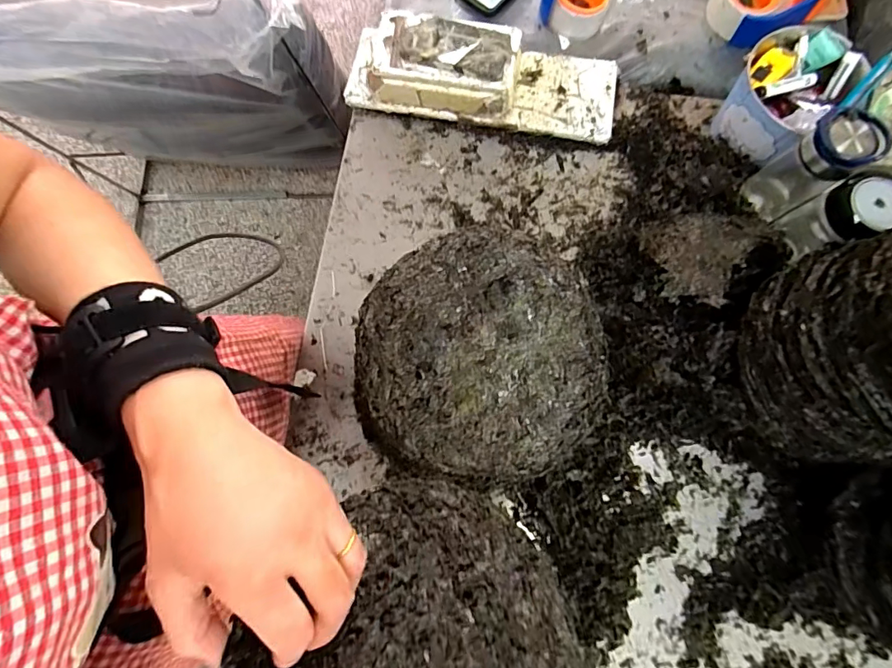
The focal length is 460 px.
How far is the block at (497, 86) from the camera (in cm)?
66.4
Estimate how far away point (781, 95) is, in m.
0.574
